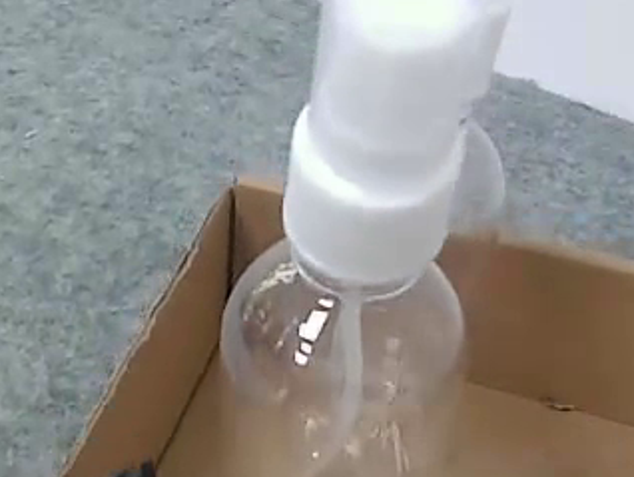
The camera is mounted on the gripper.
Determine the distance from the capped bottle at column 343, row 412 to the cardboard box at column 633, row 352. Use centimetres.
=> around 11.7cm
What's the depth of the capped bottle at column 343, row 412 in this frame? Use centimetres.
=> around 14.9cm
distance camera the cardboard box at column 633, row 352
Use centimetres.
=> around 23.7cm
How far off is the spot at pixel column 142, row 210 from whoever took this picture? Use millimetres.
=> around 309mm
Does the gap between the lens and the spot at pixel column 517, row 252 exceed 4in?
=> yes
